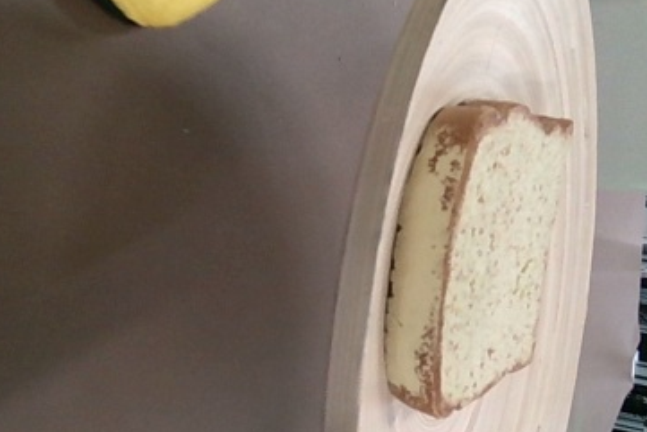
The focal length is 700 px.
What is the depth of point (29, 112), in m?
0.24
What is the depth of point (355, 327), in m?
0.14
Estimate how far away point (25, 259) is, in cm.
24.6
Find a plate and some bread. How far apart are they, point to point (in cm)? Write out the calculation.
Plate: pixel (493, 76), depth ≈ 22.3 cm
Bread: pixel (475, 253), depth ≈ 19.3 cm
Offset across the image ≈ 5.9 cm
Depth offset = 22.3 − 19.3 = 3.0 cm
Total distance = √(offset across the image² + depth offset²) = √(5.9² + 3.0²) = 6.6 cm
